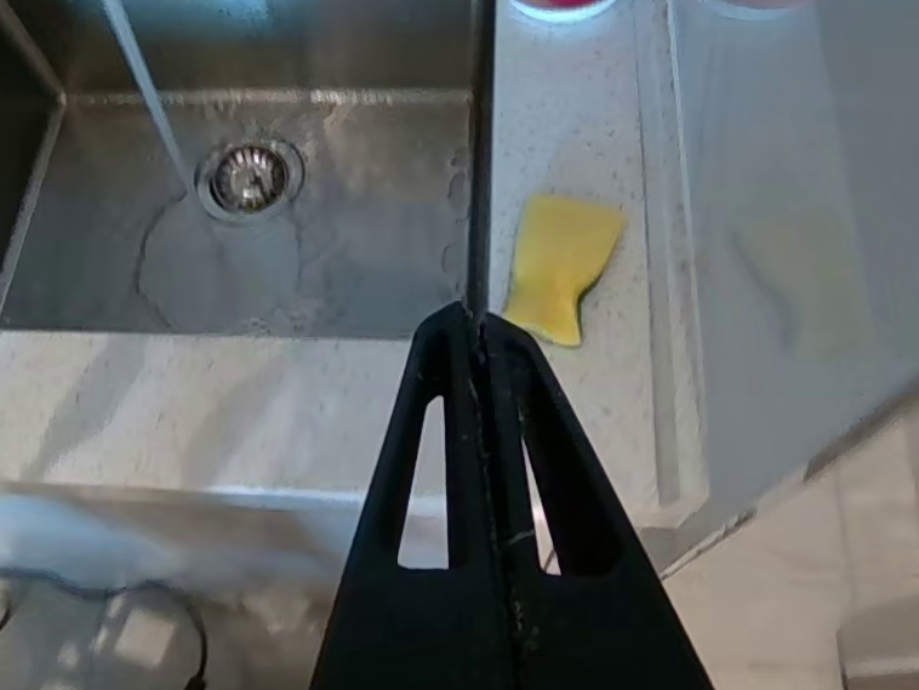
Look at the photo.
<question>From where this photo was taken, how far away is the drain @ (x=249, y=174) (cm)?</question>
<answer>~82cm</answer>
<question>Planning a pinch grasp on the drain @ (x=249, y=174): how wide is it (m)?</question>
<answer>~0.11m</answer>
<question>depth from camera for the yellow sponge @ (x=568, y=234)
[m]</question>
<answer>~0.50m</answer>
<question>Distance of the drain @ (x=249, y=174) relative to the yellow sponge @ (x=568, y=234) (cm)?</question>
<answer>~43cm</answer>
